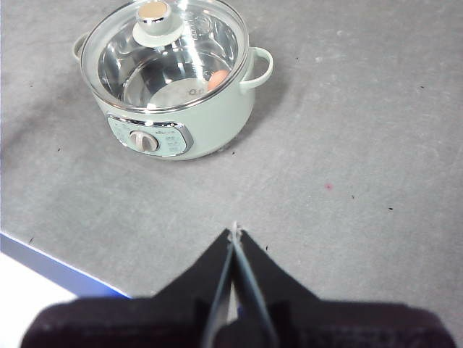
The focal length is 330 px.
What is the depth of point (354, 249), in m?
0.436
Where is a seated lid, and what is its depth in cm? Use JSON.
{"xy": [165, 54], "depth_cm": 54.0}
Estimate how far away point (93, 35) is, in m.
0.479
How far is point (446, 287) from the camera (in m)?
0.404
